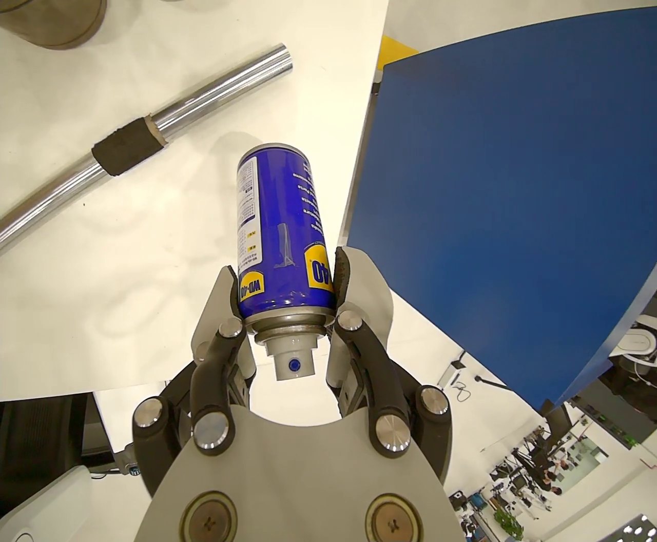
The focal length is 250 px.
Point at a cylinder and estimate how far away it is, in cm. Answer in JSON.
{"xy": [284, 271], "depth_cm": 9.9}
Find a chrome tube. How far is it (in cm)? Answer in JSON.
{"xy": [181, 113], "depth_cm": 13.4}
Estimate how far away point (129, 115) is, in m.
0.135
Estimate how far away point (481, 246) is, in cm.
46.5
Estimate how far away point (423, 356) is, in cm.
181.5
